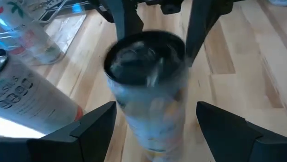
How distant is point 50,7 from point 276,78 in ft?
2.290

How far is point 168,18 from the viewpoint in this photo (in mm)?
383

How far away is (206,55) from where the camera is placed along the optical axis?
0.284 m

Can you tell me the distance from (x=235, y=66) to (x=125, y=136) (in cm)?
21.9

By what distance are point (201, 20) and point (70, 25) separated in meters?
0.477

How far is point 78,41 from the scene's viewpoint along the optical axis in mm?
417

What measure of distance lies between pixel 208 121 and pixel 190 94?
0.159 metres

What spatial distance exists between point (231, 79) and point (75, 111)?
0.249 m

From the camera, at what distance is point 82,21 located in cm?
47.7

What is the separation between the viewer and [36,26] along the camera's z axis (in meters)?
0.331

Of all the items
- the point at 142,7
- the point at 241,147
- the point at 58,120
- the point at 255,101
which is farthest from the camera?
the point at 142,7

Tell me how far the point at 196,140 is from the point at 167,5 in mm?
180

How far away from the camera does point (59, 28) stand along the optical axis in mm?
485

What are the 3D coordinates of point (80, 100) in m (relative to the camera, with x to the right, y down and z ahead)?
(-0.123, 0.039, 0.290)

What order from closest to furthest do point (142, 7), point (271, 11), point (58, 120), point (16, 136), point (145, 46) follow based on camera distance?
point (145, 46) → point (58, 120) → point (16, 136) → point (271, 11) → point (142, 7)

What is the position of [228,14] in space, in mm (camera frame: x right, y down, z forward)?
(195, -152, 338)

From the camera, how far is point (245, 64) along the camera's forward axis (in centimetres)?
25.3

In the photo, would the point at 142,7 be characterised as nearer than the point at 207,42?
No

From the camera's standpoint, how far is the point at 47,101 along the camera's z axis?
6.66 inches

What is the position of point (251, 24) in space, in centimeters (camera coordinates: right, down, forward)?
(22.3, -11.6, 30.3)

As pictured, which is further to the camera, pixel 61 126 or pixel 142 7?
pixel 142 7

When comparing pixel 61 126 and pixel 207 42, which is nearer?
pixel 61 126

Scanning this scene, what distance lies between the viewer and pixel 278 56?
0.808 feet
